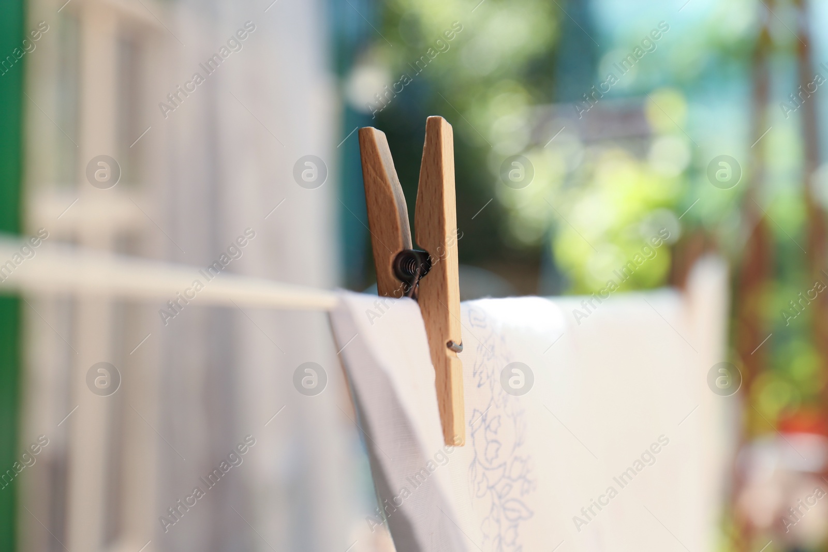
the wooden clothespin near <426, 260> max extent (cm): 7
